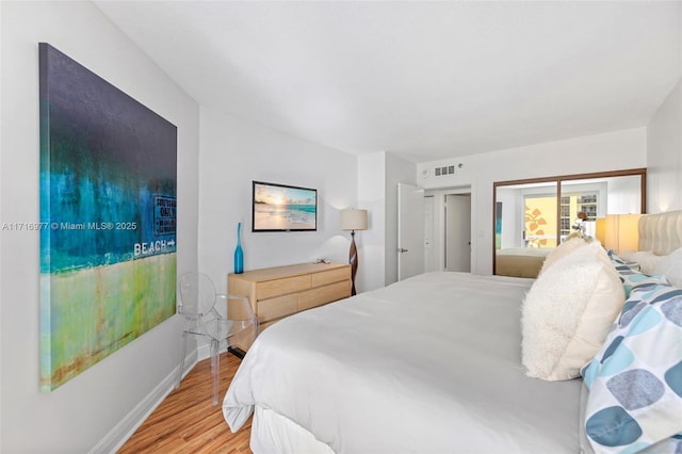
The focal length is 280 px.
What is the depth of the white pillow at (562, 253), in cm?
204.9
